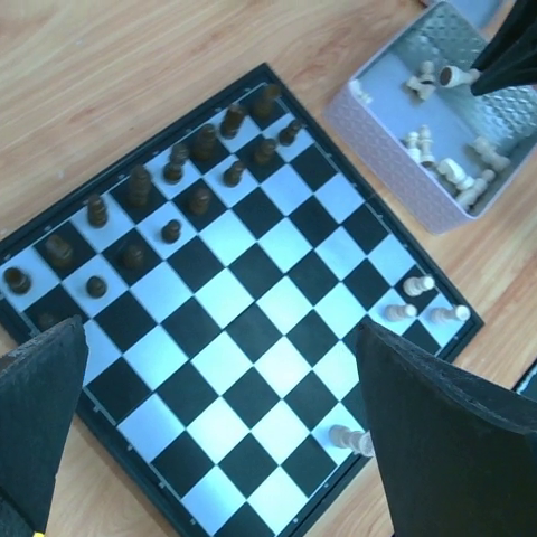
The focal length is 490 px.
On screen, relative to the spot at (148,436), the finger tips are higher.
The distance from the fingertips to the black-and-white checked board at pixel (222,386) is 235 mm.
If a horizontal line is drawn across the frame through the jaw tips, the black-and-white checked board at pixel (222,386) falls below it.
